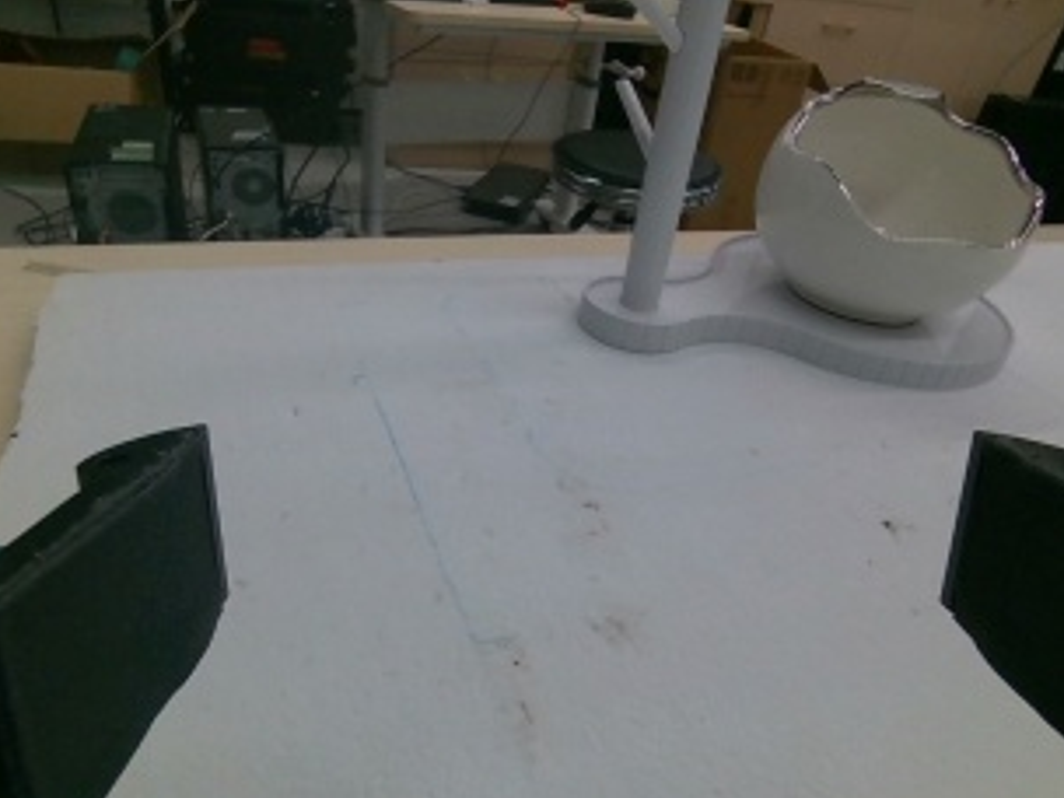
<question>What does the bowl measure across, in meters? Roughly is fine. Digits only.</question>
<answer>0.13</answer>
